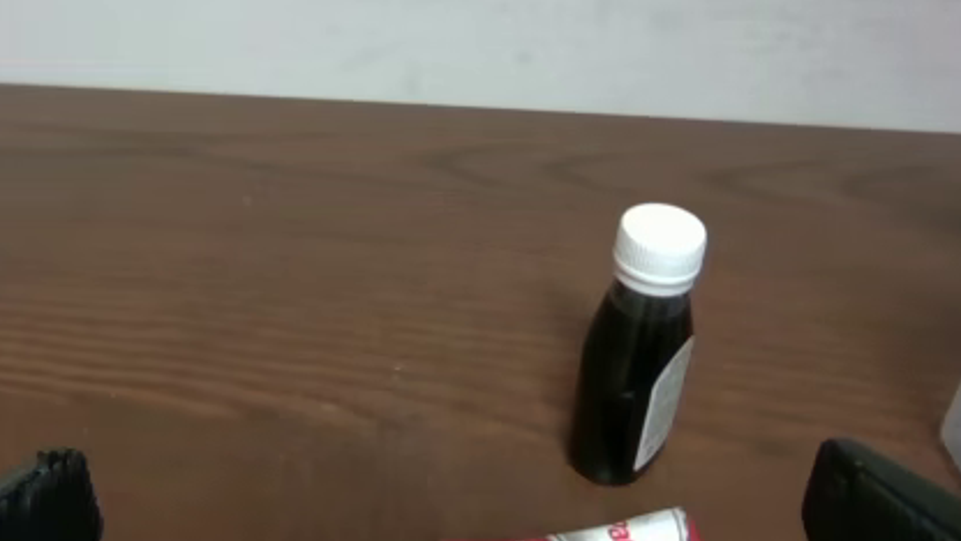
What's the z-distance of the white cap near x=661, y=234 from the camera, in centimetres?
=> ~26 centimetres
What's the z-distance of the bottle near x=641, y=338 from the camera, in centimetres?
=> ~27 centimetres
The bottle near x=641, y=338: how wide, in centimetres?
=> ~4 centimetres
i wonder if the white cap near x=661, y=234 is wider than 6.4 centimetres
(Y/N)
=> N
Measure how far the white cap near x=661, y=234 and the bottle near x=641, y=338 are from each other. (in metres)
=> ~0.04 metres
